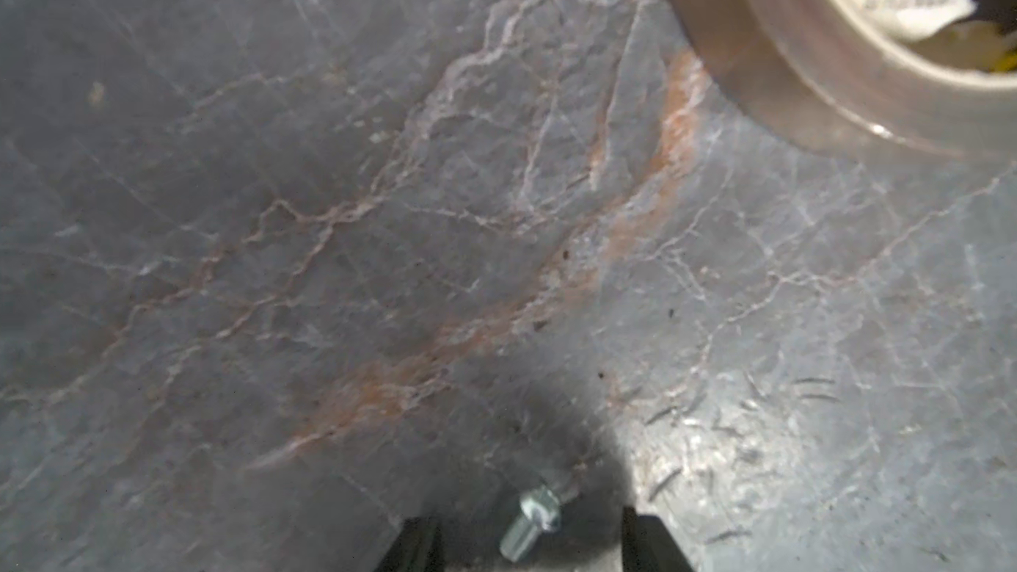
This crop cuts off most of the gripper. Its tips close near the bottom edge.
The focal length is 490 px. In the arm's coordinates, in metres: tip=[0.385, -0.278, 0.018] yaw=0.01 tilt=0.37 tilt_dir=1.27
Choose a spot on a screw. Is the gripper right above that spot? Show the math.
Screw: at (540, 506)
Where the gripper would land: (522, 541)
Error right in the image ≈ 0.004 m
Error up in the image ≈ 0.007 m
Image right, in the arm's axes = (cos(yaw), sin(yaw)) = (cos(0.01), sin(0.01)) = (1.000, 0.010)
Image up, in the arm's axes = (-sin(yaw), cos(yaw)) = (-0.010, 1.000)
Move = error right × image right + error up × image up = 0.004 × (1.000, 0.010) + 0.007 × (-0.010, 1.000) = (0.004, 0.007) m
Target = tip + move = (0.385, -0.278) + (0.004, 0.007) = (0.389, -0.271) m
Distance to move = √(0.004² + 0.007²) = 0.008 m
Lined up (within 0.02 m)? 0.008 < 0.02, so yes
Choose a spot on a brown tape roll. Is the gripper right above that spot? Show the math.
Brown tape roll: at (843, 92)
Where the gripper would land: (522, 541)
Error right in the image ≈ 0.046 m
Error up in the image ≈ 0.078 m
Image right, in the arm's axes = (cos(yaw), sin(yaw)) = (cos(0.01), sin(0.01)) = (1.000, 0.010)
Image up, in the arm's axes = (-sin(yaw), cos(yaw)) = (-0.010, 1.000)
Move = error right × image right + error up × image up = 0.046 × (1.000, 0.010) + 0.078 × (-0.010, 1.000) = (0.045, 0.078) m
Target = tip + move = (0.385, -0.278) + (0.045, 0.078) = (0.430, -0.200) m
Distance to move = √(0.045² + 0.078²) = 0.090 m
Lined up (within 0.02 m)? 0.090 ≥ 0.02, so no
